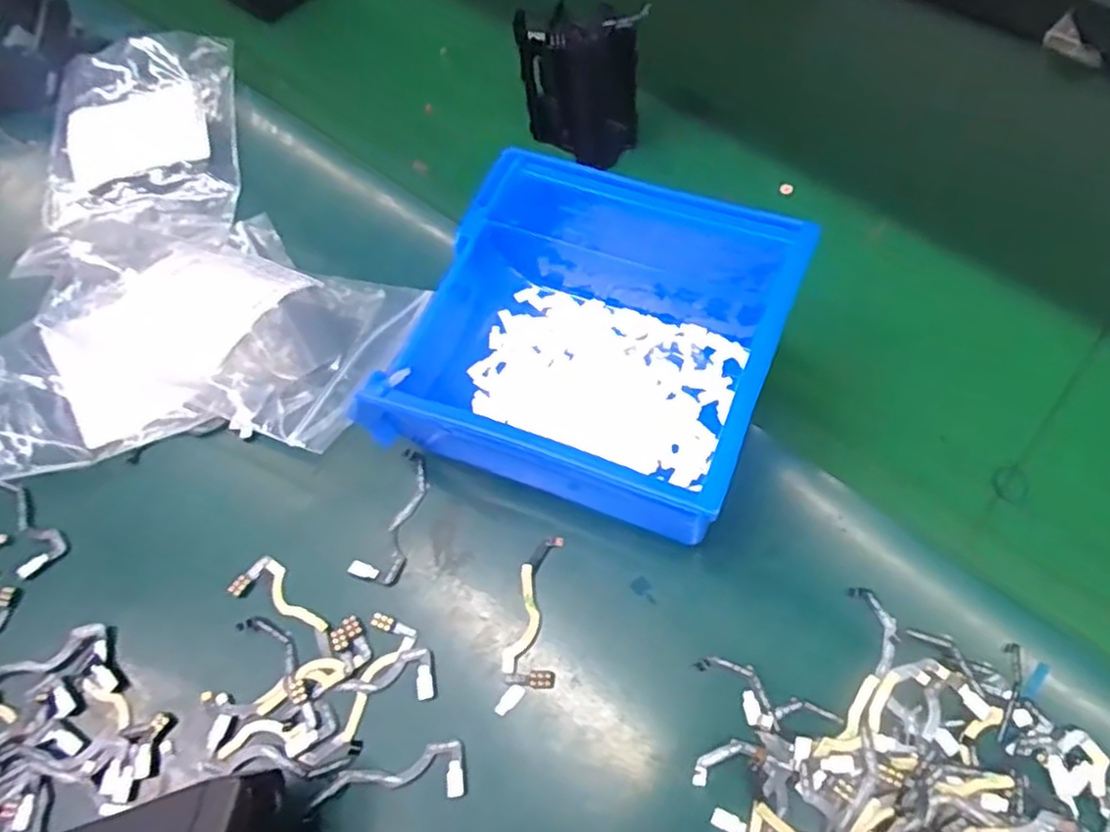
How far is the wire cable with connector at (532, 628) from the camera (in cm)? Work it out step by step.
Edges: (562, 538), (500, 716)
True span: about 6.8 cm
Span in the image = sqrt((562 - 500)^2 + (716 - 538)^2) = 188 px
Focal length: about 710 px
Distance from the camera = focal length * true span / span in the image = 710 * 6.8 / 188 = 25.7 cm
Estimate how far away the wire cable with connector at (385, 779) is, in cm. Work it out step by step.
Edges: (311, 798), (466, 783)
True span: about 5.2 cm
Span in the image = sqrt((466 - 311)^2 + (798 - 783)^2) = 156 px
Distance from the camera = focal length * true span / span in the image = 710 * 5.2 / 156 = 23.7 cm
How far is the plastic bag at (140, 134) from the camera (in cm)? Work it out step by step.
Edges: (187, 33), (187, 236)
True span: about 10.5 cm
Span in the image = 236 - 33 = 203 px
Distance from the camera = focal length * true span / span in the image = 710 * 10.5 / 203 = 36.7 cm
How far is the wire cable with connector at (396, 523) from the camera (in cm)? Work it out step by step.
Edges: (423, 454), (362, 582)
True span: about 5.5 cm
Span in the image = sqrt((423 - 362)^2 + (582 - 454)^2) = 142 px
Distance from the camera = focal length * true span / span in the image = 710 * 5.5 / 142 = 27.5 cm
